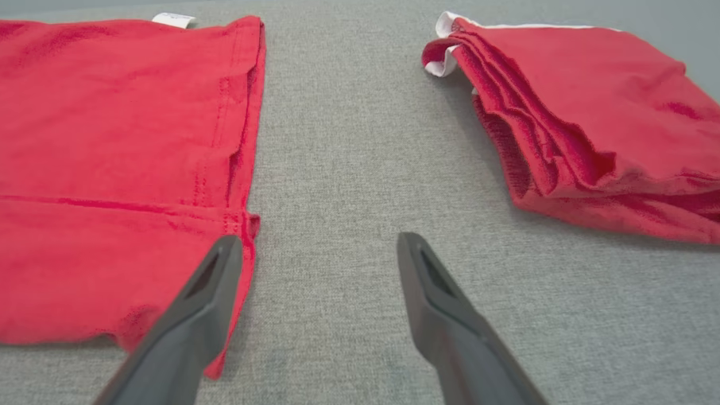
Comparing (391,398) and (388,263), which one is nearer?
(391,398)

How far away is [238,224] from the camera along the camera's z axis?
17.7 cm

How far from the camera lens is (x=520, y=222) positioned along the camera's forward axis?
0.681 feet

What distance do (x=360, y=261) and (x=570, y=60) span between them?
0.563 ft

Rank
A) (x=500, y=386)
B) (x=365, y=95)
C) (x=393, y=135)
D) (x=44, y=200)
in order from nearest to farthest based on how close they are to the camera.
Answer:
(x=500, y=386) → (x=44, y=200) → (x=393, y=135) → (x=365, y=95)

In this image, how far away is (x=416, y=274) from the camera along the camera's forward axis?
9.4 cm

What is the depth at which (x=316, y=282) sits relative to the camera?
0.174m

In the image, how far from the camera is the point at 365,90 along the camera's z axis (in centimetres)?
26.1

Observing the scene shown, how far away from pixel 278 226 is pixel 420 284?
0.111 meters

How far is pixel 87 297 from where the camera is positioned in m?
0.146

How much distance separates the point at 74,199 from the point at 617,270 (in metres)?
0.261

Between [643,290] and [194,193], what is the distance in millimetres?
215

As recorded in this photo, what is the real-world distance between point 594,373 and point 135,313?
0.186m

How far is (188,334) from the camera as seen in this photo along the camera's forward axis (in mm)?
71

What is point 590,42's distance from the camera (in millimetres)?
270

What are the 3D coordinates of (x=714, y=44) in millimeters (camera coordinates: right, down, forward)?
(688, -307, 836)

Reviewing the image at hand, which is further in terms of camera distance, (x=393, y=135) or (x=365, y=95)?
(x=365, y=95)

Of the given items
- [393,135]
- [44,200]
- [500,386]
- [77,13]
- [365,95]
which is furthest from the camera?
[77,13]

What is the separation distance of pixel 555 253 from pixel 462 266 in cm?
4.7

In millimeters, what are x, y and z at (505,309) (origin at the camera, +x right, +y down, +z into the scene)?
(63, 46, 179)

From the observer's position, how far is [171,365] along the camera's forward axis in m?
0.064

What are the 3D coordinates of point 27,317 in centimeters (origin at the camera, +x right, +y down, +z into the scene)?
(-13.2, 4.6, 13.7)
